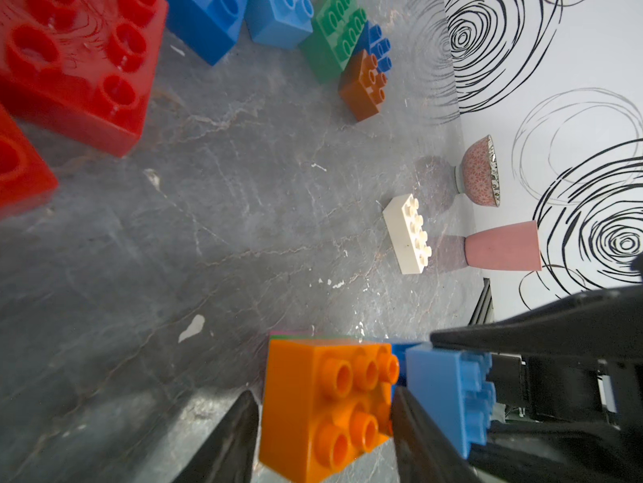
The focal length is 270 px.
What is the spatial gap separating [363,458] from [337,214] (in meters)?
0.157

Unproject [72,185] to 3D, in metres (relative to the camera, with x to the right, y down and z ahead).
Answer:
(-0.075, -0.016, 0.081)

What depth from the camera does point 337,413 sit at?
77 millimetres

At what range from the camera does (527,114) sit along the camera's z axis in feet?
1.837

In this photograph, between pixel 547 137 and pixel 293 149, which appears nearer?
pixel 293 149

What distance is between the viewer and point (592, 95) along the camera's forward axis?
1.642ft

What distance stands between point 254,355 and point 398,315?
0.160 metres

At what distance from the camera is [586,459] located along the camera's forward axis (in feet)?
0.352

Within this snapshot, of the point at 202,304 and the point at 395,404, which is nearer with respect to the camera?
the point at 395,404

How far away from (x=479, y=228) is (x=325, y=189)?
0.596 meters

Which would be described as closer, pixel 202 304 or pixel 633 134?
pixel 202 304

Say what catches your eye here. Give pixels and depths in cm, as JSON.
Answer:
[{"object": "white brick", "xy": [409, 234], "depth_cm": 23.9}, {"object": "brown brick", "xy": [362, 82], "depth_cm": 19.9}, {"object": "green brick", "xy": [336, 37], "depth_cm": 17.5}, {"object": "pink cup", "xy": [504, 246], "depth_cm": 44.7}]

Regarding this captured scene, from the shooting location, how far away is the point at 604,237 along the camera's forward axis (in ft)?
1.711

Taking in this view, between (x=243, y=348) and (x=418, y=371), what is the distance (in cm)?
7.4

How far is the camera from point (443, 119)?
466 mm

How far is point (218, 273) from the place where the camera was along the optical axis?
0.377ft

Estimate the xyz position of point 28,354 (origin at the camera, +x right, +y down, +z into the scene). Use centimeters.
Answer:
(-7.7, 2.8, 7.1)

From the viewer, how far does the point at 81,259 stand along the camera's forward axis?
0.081 m
